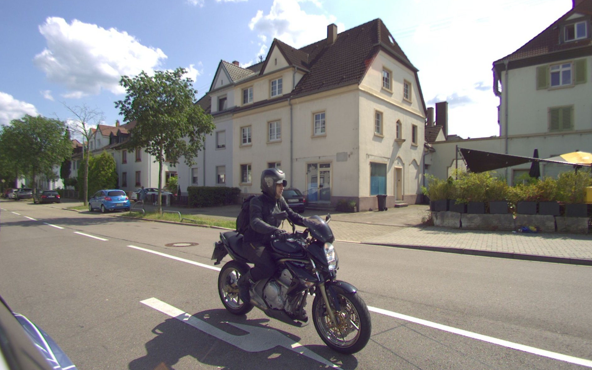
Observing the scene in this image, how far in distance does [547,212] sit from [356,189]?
9.30 m

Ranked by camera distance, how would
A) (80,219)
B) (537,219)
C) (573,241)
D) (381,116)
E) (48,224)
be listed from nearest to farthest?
(573,241), (537,219), (48,224), (80,219), (381,116)

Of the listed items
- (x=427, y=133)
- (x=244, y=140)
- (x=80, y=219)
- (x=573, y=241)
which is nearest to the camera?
(x=573, y=241)

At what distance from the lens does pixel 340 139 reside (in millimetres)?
18851

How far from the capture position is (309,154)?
20486mm

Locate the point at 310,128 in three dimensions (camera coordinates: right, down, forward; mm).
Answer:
(965, -3580, 20427)

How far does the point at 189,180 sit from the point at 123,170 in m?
17.4

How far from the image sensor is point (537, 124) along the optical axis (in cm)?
2255

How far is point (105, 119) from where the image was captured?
25.0 m

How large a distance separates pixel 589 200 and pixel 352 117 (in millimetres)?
11247

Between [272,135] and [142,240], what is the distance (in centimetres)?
1524

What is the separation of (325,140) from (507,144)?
47.5 ft

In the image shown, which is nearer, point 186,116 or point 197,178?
point 186,116

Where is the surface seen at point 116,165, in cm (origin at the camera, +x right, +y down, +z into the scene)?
(-2507, -272, 4361)

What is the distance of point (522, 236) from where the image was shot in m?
9.21

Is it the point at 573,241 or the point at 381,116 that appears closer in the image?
the point at 573,241

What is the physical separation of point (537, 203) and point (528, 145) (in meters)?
15.9

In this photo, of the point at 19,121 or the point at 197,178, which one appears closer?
the point at 197,178

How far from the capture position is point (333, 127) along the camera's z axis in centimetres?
1921

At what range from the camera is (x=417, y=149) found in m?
24.5

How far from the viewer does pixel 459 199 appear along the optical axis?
11276 millimetres

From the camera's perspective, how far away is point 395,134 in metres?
21.7

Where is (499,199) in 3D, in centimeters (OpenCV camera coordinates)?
(699, 47, 1086)
